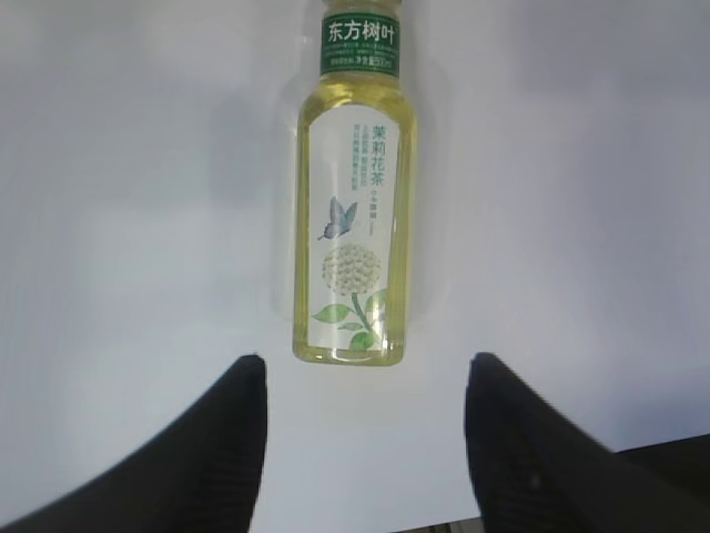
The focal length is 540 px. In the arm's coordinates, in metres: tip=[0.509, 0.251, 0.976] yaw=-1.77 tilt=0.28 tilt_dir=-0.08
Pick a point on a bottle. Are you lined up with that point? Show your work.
Bottle: at (358, 119)
Where the gripper would land: (371, 285)
Offset right in the image ≈ -0.007 m
Offset up in the image ≈ 0.079 m
Image right, in the arm's axes = (cos(yaw), sin(yaw)) = (cos(-1.77), sin(-1.77)) = (-0.198, -0.980)
Image up, in the arm's axes = (-sin(yaw), cos(yaw)) = (0.980, -0.198)
Move = offset right × image right + offset up × image up = -0.007 × (-0.198, -0.980) + 0.079 × (0.980, -0.198) = (0.079, -0.009) m
Goal = tip + move = (0.509, 0.251) + (0.079, -0.009) = (0.588, 0.242) m
Length of the move = √(0.079² + (-0.009)²) = 0.080 m
Lined up (within 0.02 m)? 0.080 ≥ 0.02, so no
